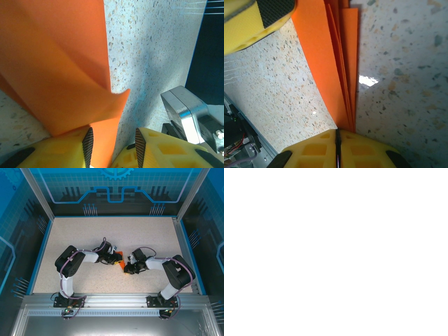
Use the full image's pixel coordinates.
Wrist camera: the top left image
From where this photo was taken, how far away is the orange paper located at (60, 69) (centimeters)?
6.7
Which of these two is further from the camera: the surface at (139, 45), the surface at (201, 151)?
surface at (139, 45)
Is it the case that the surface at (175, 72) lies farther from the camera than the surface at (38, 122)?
Yes
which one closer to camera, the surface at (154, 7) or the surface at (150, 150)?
surface at (150, 150)
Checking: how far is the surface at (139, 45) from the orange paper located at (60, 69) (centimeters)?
8.7
